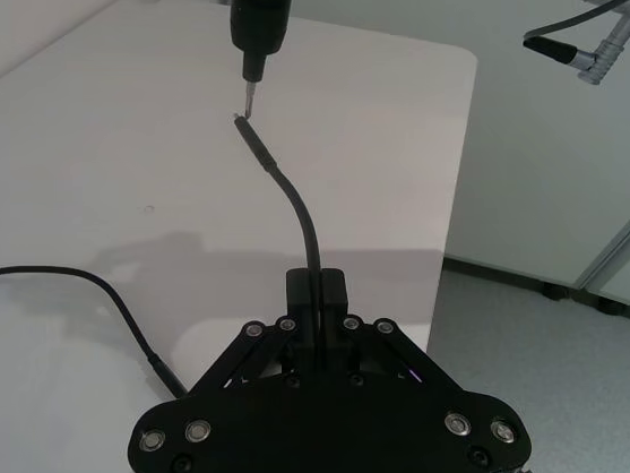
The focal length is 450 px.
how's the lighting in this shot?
it's a bit dim, with soft shadows falling across the table.
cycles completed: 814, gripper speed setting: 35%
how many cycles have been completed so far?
814 cycles
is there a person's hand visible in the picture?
no, there's no hand in view.
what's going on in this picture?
a black robotic gripper holds a dark cable over a pale table, with the cable's end near the thin metal tip of a black tool.
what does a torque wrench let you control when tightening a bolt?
how much torque is applied
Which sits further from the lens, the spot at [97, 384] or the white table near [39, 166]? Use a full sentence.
In terms of distance to the camera, between the white table near [39, 166] and the spot at [97, 384] the larger belongs to the white table near [39, 166].
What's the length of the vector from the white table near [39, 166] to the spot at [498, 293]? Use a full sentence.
Going straight from the white table near [39, 166] to the spot at [498, 293] covers 113.8 centimeters.
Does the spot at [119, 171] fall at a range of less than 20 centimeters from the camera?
no
